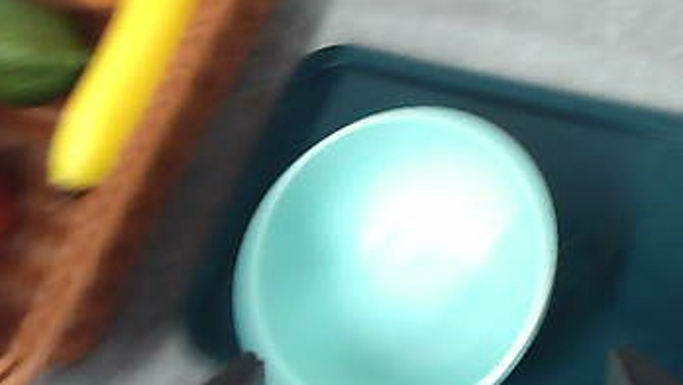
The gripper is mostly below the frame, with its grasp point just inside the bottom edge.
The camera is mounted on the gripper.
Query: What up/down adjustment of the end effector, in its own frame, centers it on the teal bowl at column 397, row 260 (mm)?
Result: 105 millimeters down
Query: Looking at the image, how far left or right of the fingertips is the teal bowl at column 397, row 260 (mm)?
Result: 15 millimeters left
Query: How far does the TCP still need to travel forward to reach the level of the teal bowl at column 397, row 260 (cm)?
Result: 24.1 centimeters
